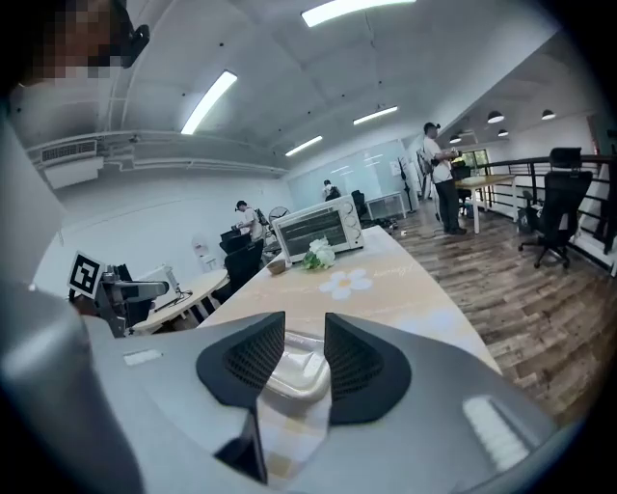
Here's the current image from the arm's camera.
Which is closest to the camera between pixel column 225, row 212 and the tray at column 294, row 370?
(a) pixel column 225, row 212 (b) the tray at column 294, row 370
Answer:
b
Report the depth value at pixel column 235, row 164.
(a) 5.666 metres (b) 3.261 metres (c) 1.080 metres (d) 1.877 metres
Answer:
b
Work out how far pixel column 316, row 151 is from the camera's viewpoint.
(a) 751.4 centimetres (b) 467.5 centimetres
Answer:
b
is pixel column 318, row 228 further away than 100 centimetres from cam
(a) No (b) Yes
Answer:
a
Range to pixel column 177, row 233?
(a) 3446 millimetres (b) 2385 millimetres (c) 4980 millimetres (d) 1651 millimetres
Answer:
b
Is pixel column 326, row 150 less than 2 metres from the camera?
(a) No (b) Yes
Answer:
a
